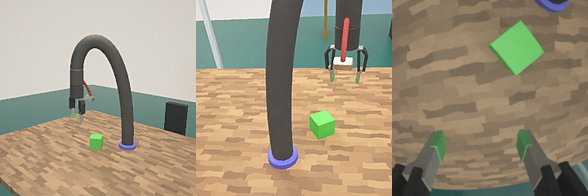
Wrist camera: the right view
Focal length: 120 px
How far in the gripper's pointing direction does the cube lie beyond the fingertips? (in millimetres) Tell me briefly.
91 mm or so.
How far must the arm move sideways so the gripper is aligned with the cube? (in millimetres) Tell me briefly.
Looks like 52 mm right.
